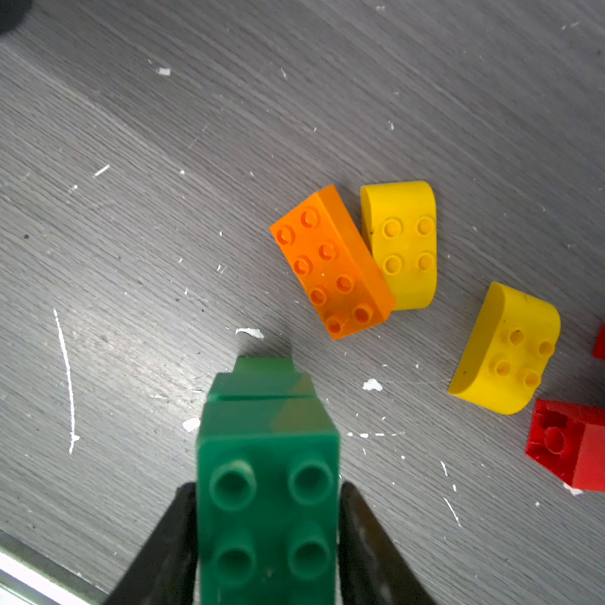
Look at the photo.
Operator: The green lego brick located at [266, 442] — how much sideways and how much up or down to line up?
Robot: 0.2 cm to the left and 2.8 cm up, then it's aligned.
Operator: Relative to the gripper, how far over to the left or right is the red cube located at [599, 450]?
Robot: Maybe 15.8 cm to the right.
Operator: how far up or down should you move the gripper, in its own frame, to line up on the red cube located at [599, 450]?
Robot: For the arm to point straight at the red cube located at [599, 450], its up/down shift in the gripper's own frame is 4.5 cm down.
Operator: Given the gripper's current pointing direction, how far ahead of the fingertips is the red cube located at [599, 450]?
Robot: 5.7 cm along the approach axis.
